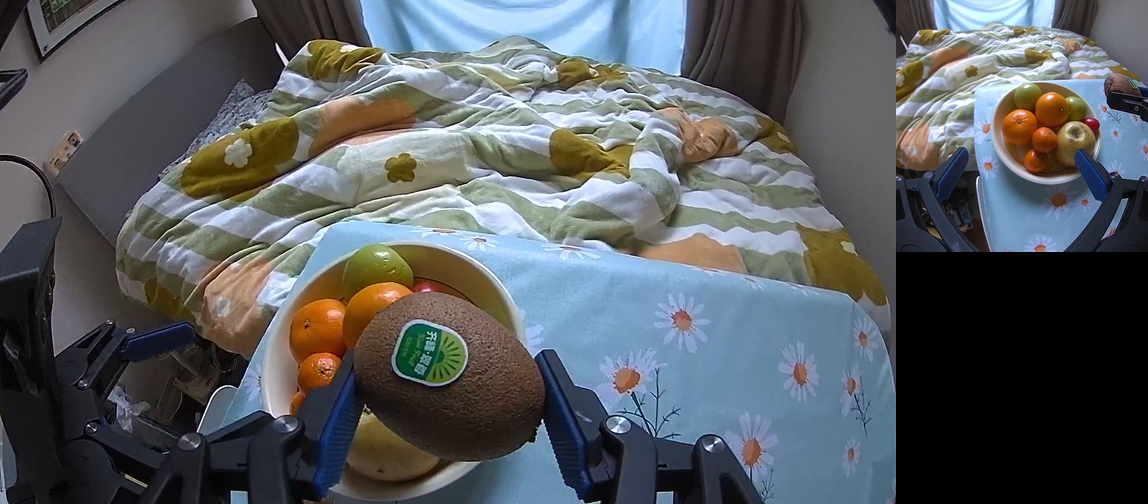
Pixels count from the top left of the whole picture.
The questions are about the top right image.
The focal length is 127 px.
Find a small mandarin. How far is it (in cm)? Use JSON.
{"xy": [1044, 137], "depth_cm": 16.5}
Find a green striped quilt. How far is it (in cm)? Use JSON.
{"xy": [961, 73], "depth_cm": 54.4}
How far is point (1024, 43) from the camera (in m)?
0.82
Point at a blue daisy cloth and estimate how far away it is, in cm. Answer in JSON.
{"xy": [1064, 212], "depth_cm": 15.2}
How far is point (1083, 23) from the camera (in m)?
1.07
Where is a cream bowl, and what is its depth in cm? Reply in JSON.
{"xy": [1000, 150], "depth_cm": 17.6}
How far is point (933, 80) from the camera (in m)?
0.49
